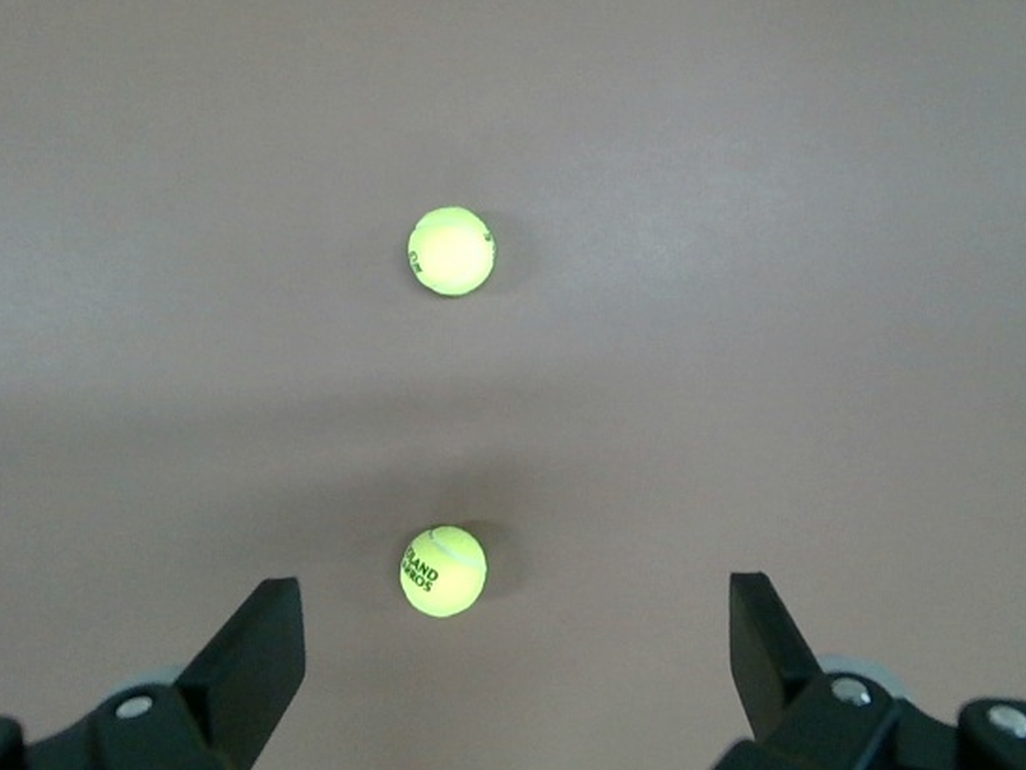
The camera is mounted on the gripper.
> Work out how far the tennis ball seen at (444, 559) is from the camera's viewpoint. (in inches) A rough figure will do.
Approx. 22 inches.
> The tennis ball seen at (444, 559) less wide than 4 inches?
Yep.
